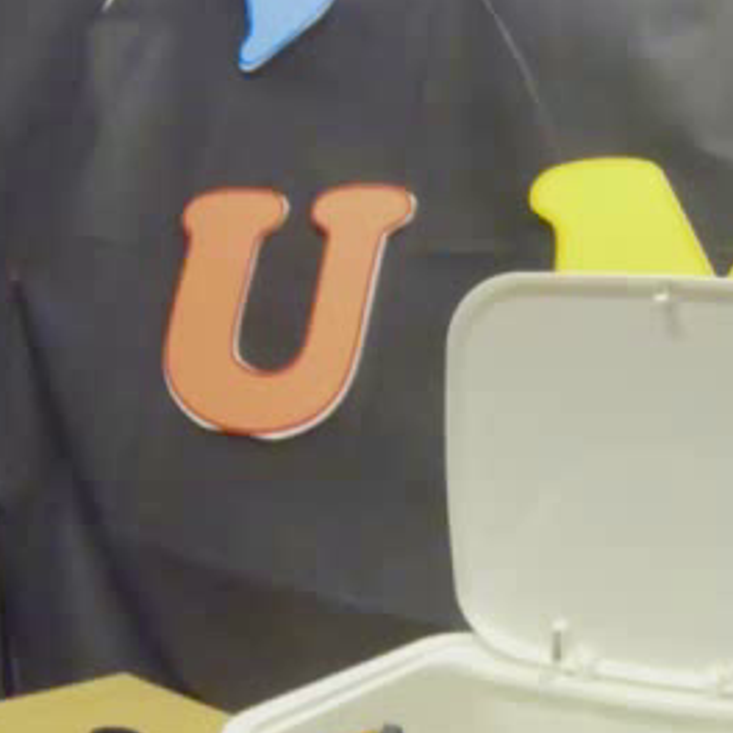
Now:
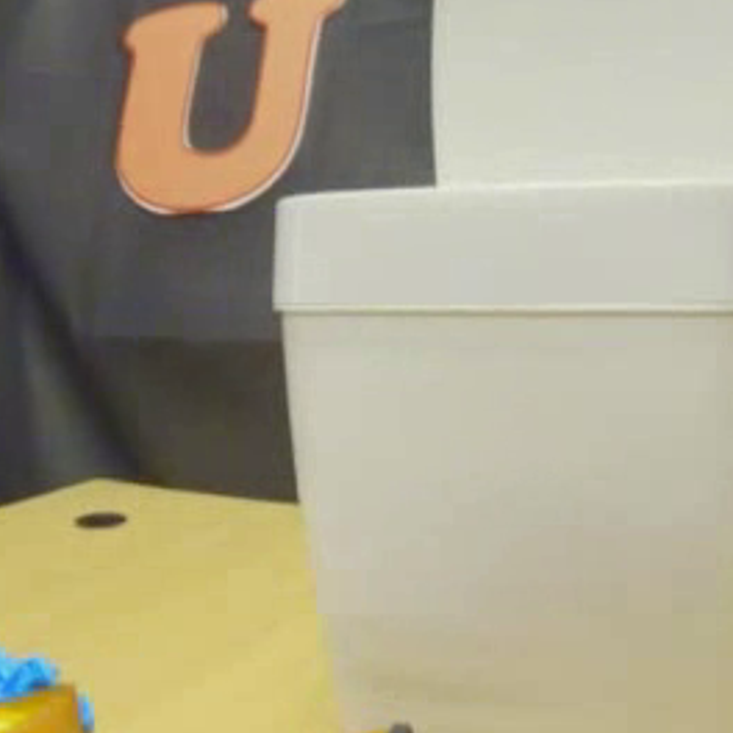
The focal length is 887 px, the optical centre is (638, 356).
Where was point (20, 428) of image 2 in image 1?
[55, 616]
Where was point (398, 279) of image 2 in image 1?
out of view
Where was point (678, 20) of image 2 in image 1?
out of view
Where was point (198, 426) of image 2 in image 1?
[231, 654]
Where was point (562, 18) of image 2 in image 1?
[619, 410]
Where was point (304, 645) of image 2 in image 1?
out of view
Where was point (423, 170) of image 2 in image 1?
hidden
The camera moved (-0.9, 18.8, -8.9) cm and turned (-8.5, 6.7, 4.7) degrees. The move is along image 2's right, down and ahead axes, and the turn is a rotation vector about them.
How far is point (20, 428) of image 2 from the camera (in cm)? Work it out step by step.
In image 1: (55, 616)
Lens distortion: too large to triangulate
Depth by eye ≈ 95.9 cm
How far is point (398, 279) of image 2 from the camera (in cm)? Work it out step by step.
In image 1: out of view, so can't triangulate
Depth by eye ≈ 29.7 cm
